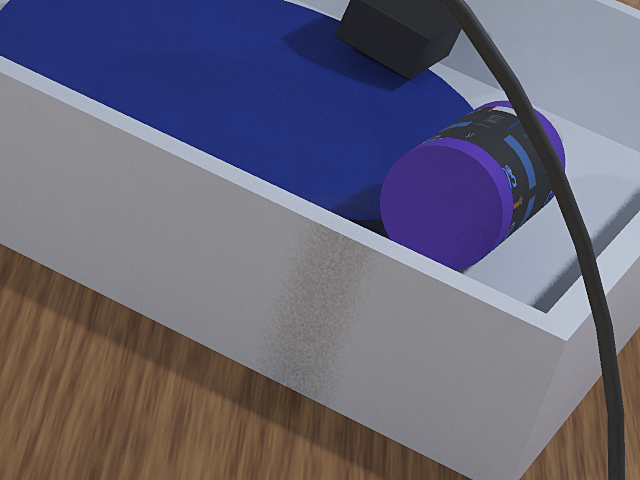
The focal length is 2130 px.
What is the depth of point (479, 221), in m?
0.925
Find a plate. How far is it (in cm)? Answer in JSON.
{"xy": [241, 87], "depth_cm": 111.3}
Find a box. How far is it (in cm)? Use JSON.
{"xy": [400, 32], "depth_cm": 112.7}
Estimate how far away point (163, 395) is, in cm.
84.8
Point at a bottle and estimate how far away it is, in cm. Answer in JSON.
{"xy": [468, 186], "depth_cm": 92.2}
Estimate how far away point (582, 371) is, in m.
0.900
